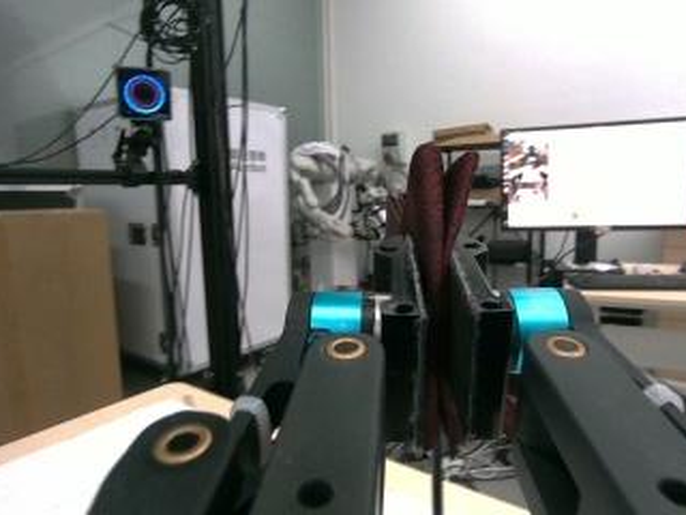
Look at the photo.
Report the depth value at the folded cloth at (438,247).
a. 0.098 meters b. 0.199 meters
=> a.
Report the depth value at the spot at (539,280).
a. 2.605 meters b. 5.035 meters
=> a.
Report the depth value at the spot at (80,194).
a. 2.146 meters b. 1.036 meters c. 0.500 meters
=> a.
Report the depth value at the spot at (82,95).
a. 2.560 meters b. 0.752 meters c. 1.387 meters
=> a.
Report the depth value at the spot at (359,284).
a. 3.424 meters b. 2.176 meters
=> a.
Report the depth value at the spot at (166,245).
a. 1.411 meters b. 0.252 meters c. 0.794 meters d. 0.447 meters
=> a.
